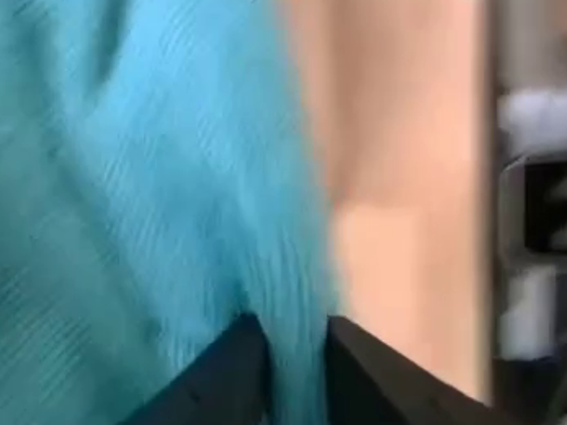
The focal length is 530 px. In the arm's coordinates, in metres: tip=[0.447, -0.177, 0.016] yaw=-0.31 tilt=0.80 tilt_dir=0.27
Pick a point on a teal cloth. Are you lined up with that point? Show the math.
Teal cloth: pixel (281, 304)
Going straight down, the gripper lands at: (216, 332)
Error right in the image ≈ -0.009 m (measured in the arm's xy plane; from this camera angle, the point appears right of the landing spot)
Error up in the image ≈ 0.008 m
Image right, in the arm's axes = (cos(yaw), sin(yaw)) = (cos(-0.31), sin(-0.31)) = (0.952, -0.305)
Image up, in the arm's axes = (-sin(yaw), cos(yaw)) = (0.305, 0.952)
Move = error right × image right + error up × image up = -0.009 × (0.952, -0.305) + 0.008 × (0.305, 0.952) = (-0.006, 0.010) m
New position = tip + move = (0.447, -0.177) + (-0.006, 0.010) = (0.441, -0.167) m
Length of the move = √((-0.006)² + 0.010²) = 0.012 m
Lined up (within 0.02 m)? 0.012 < 0.02, so yes
